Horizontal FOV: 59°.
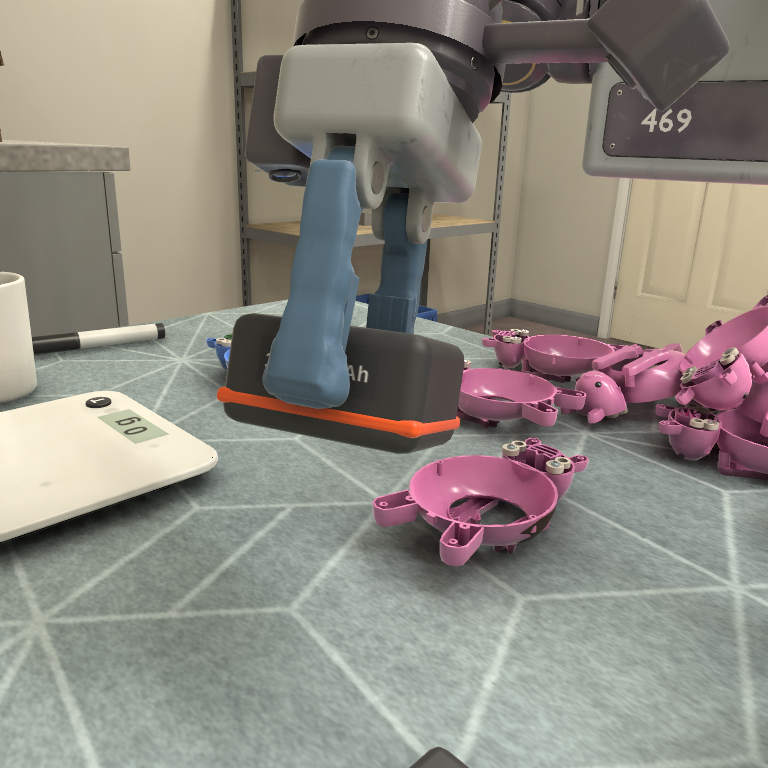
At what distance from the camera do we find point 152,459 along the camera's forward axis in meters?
0.418

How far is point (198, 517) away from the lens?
0.390 meters

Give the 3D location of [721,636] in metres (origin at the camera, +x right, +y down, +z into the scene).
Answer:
(0.154, 0.115, 0.307)

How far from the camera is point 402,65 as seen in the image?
184 millimetres

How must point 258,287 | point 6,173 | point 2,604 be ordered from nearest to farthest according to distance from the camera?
1. point 2,604
2. point 6,173
3. point 258,287

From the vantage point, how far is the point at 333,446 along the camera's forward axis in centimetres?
48.7

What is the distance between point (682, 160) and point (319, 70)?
1.339 feet

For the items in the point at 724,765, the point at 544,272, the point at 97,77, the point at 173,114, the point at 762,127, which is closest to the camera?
the point at 724,765

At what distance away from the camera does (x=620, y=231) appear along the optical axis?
3.219m

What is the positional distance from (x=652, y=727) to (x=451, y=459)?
0.182 meters

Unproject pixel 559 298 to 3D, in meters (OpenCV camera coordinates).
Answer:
(0.923, -0.450, 3.545)

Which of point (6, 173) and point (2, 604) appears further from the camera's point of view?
point (6, 173)

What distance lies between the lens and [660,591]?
0.337 meters

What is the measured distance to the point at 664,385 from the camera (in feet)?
1.732

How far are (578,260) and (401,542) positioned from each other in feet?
10.761

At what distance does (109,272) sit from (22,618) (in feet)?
3.222

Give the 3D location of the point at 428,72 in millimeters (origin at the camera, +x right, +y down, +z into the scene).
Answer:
(12, -85, 185)

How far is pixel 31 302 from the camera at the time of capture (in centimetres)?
110.5

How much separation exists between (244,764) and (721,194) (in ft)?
10.430

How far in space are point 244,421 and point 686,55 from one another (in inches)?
6.29

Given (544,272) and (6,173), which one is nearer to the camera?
(6,173)

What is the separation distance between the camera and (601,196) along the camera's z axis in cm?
326.1

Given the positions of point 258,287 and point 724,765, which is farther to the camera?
point 258,287
